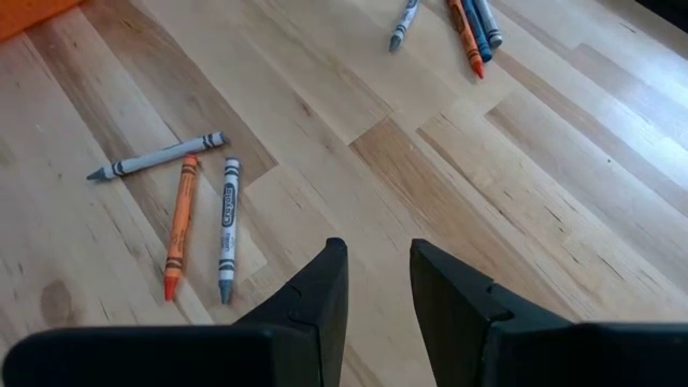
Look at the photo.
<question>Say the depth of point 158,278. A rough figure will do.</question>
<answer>Approx. 21 centimetres</answer>
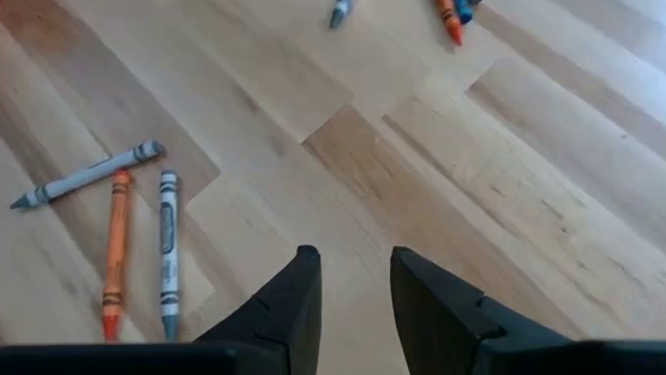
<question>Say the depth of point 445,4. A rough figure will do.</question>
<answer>Approx. 24 centimetres</answer>
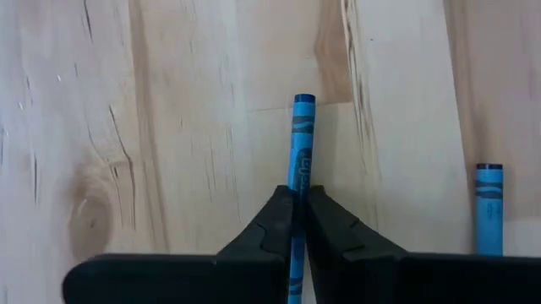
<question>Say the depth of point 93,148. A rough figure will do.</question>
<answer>Approx. 8 centimetres</answer>
